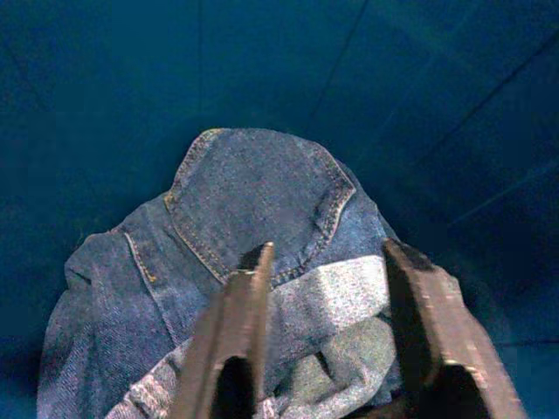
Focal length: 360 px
The point at (121, 291) lies at roughly 21 cm from the camera.
The point at (221, 135) has a depth from the camera of 24 cm.
The segment joining the point at (465, 216) and the point at (221, 135) has a length of 17 cm.
Checking the point at (465, 216) against the point at (305, 31), the farther from the camera turns out to be the point at (465, 216).
The camera's distance to the point at (472, 403) comes out to 6 cm.
Compared with the point at (309, 315), the point at (189, 220) is farther from the lens by 6 cm.
